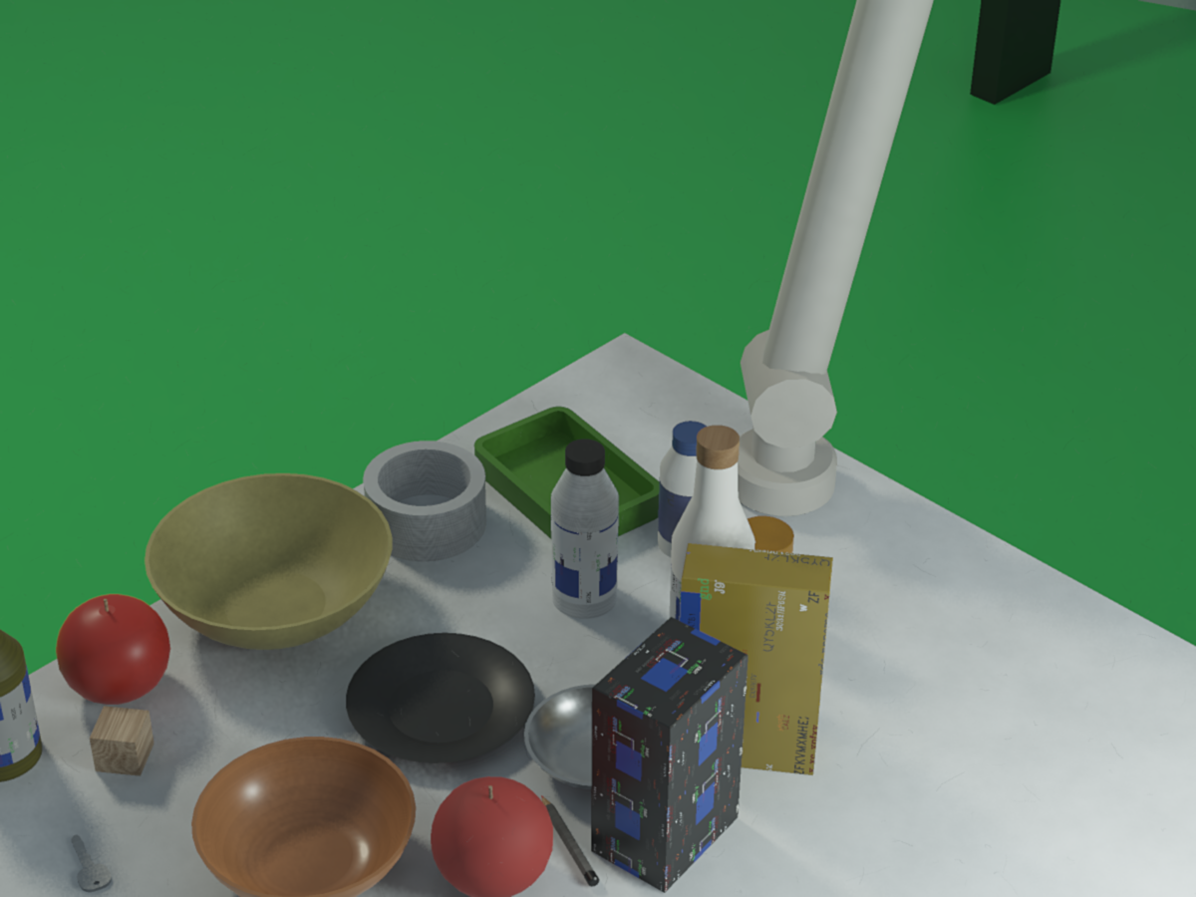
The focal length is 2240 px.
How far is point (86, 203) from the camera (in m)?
3.881
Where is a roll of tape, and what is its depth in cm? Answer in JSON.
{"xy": [430, 477], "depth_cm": 187.2}
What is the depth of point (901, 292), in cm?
367.1
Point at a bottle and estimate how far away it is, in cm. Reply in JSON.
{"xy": [584, 534], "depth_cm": 170.7}
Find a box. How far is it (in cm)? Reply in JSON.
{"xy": [667, 752], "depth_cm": 145.2}
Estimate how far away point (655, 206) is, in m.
3.884
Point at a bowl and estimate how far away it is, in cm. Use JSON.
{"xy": [304, 819], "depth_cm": 157.9}
